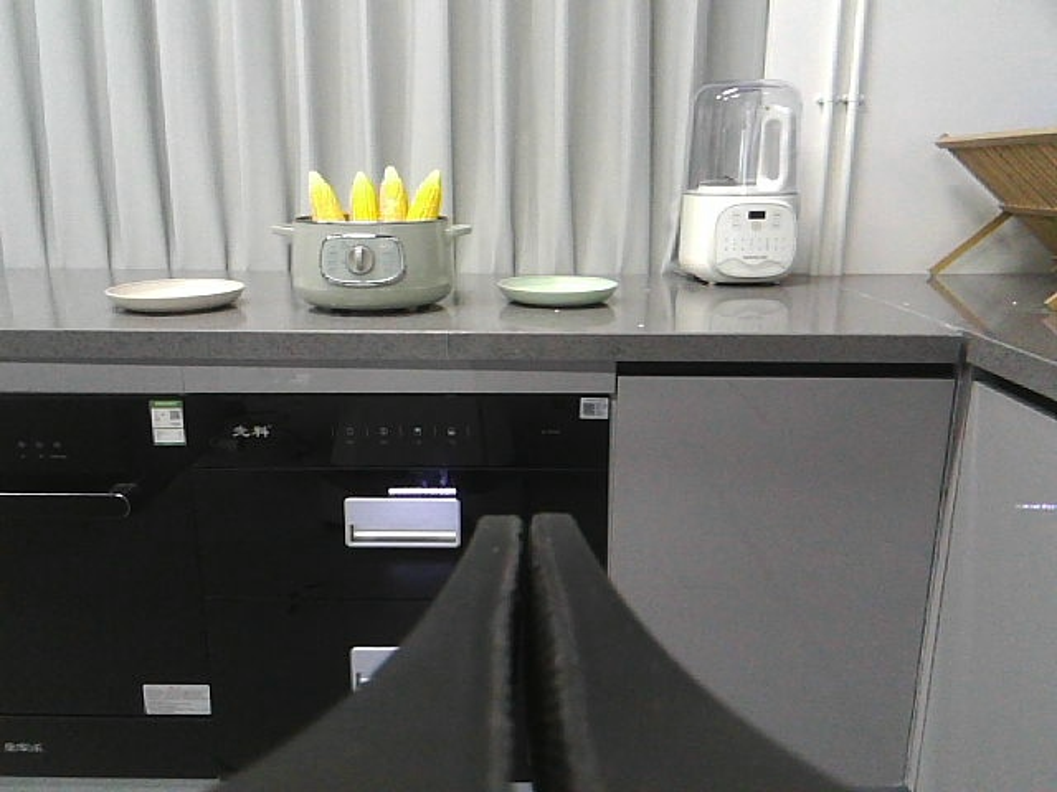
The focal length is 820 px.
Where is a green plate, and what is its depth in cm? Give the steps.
Position in the image: (560, 291)
Endpoints: (501, 292), (615, 292)
Size in the image = 615 - 501 = 114 px
Real size ≈ 19.3 cm
Depth = focal length · real size / size in the image = 820 · 19.3 / 114 = 138.8 cm
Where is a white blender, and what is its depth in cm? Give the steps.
Position in the image: (740, 187)
Endpoints: (738, 83), (738, 282)
Size in the image = 282 - 83 = 199 px
Real size ≈ 36.1 cm
Depth = focal length · real size / size in the image = 820 · 36.1 / 199 = 148.8 cm
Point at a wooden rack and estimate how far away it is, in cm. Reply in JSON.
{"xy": [1006, 197], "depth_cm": 157.4}
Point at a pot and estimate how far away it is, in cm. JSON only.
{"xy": [370, 263], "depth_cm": 125.2}
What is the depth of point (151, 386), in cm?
115.5
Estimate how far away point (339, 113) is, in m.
1.699
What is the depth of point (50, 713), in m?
1.244
